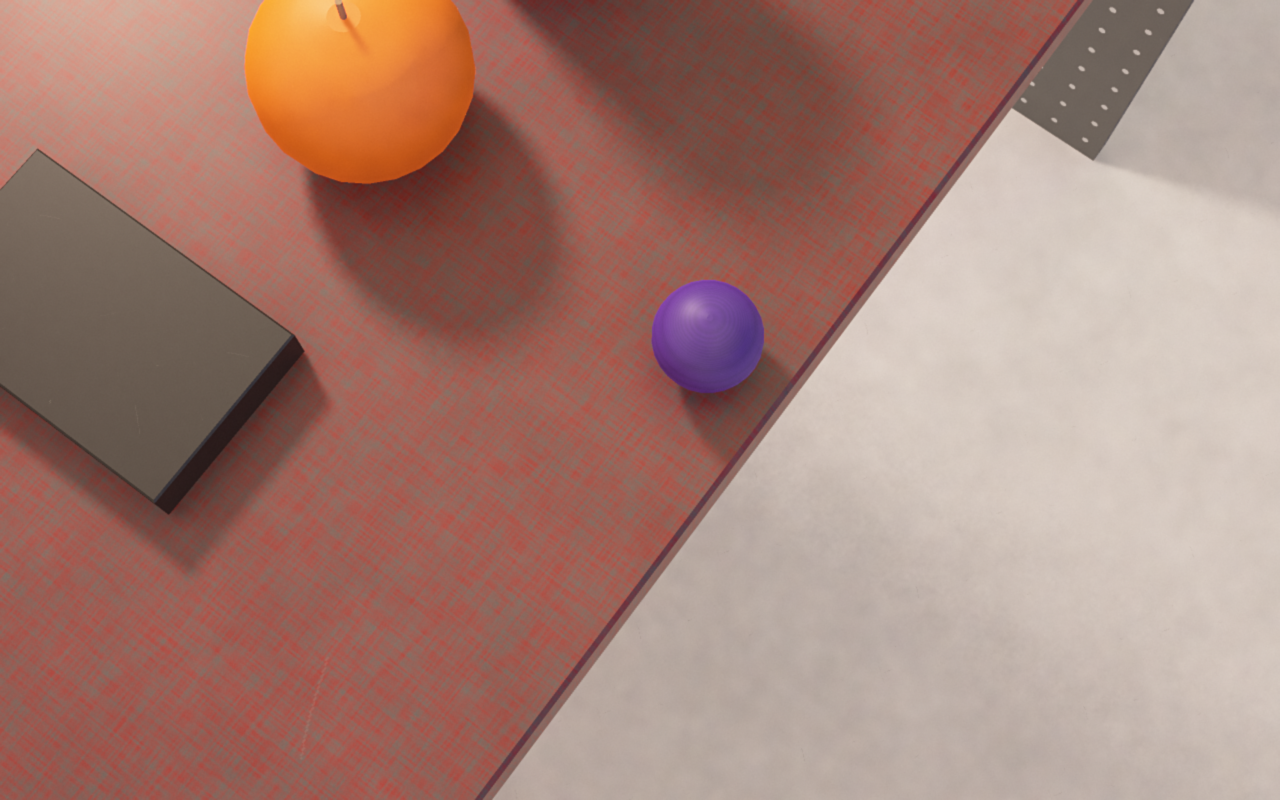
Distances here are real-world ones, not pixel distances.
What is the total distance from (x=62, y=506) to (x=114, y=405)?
0.04 m

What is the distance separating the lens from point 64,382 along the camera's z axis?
1.940 feet

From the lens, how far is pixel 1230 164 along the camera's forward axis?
4.828 ft

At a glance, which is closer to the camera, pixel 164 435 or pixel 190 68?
pixel 164 435

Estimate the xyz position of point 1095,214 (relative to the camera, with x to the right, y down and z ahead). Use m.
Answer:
(0.393, -0.160, 1.458)

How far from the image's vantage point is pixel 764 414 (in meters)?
0.61

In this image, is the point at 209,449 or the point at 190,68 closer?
the point at 209,449

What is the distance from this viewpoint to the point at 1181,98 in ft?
4.89

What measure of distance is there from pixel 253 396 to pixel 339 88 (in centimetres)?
11.3

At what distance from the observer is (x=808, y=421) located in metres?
1.41

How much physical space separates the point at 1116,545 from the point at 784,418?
28.8 cm

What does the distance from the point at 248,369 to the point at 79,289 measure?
2.71 inches

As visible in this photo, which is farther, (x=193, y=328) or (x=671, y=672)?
(x=671, y=672)

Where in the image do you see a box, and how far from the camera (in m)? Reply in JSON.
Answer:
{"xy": [125, 335], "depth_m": 0.596}

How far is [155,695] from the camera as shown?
1.905ft

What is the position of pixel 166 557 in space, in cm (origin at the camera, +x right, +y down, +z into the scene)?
(-16.6, 5.5, 59.4)

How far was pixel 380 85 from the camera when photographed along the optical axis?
0.57 metres

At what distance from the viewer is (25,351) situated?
1.951ft
